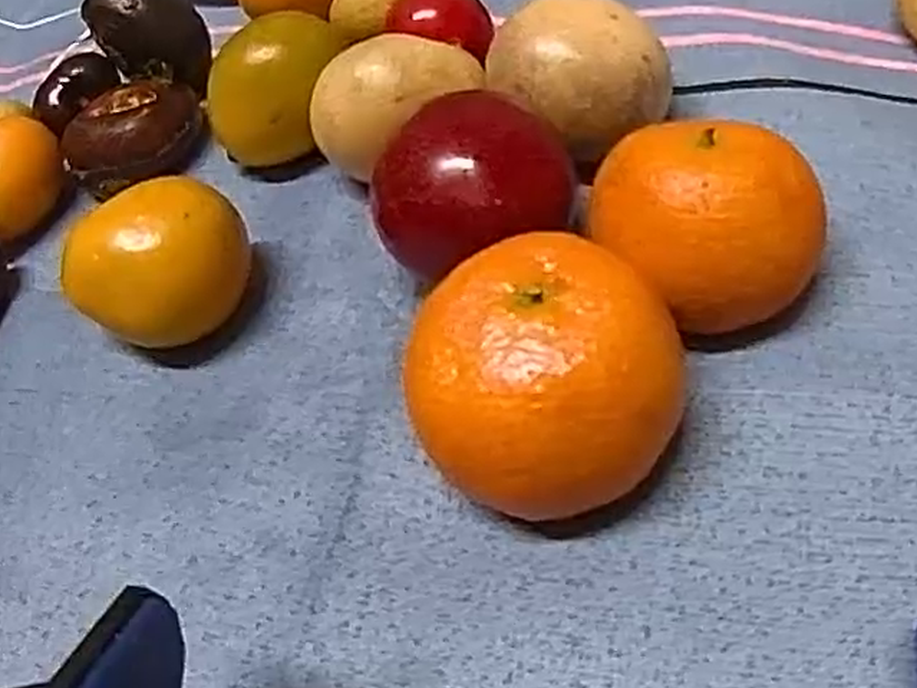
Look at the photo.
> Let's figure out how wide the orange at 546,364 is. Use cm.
Somewhere near 4.3 cm.
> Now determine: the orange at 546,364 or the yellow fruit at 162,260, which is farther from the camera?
Probably the yellow fruit.
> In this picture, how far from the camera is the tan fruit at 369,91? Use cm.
Estimated at 18.4 cm.
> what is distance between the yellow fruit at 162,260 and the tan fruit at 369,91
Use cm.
Close to 5.7 cm.
